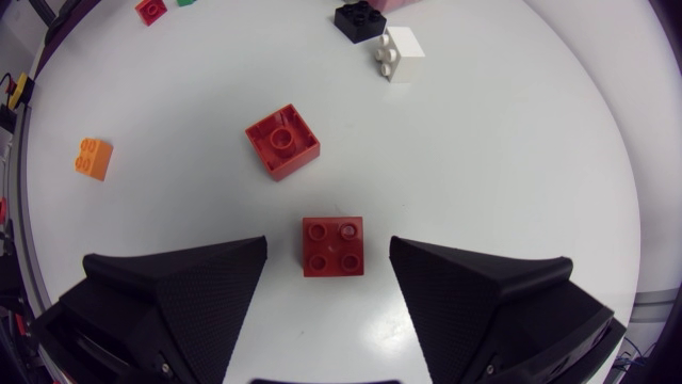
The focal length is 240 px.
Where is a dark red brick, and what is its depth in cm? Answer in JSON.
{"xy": [331, 248], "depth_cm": 12.1}
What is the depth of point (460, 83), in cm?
17.6
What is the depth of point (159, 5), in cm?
17.7
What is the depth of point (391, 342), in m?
0.126
